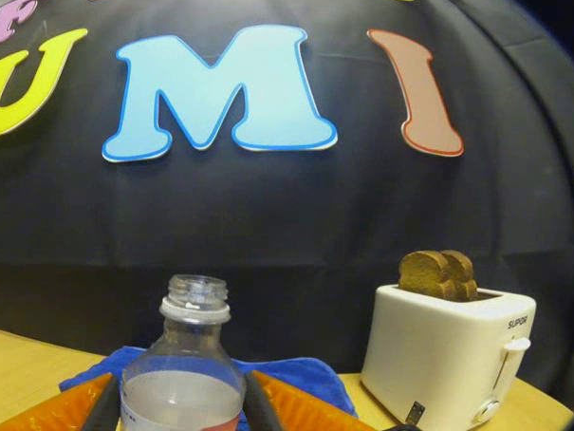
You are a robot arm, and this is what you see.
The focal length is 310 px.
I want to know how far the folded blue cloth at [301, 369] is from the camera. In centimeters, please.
36.6 cm.
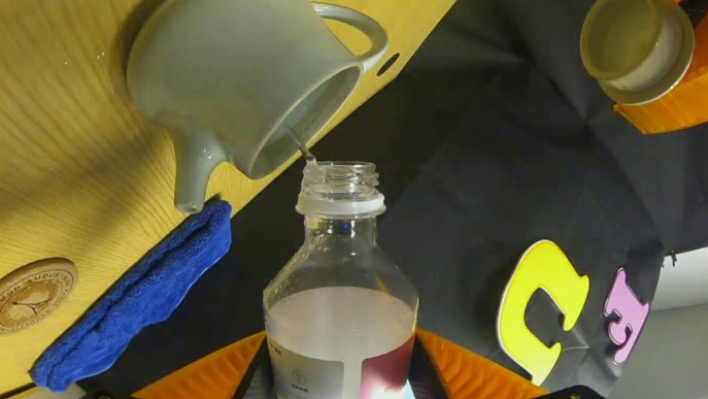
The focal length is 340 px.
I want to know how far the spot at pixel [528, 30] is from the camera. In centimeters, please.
52.6 cm.
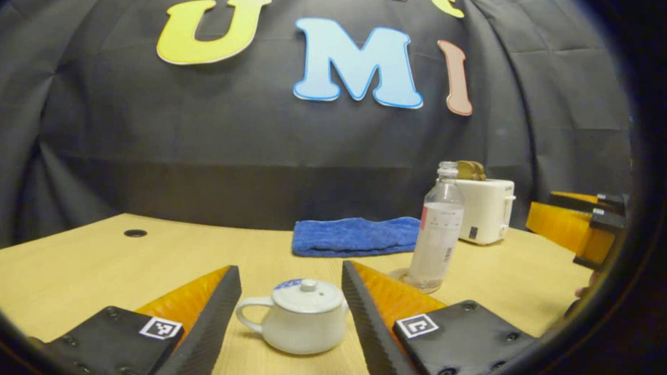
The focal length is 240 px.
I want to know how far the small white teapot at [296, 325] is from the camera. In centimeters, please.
17.7 cm.
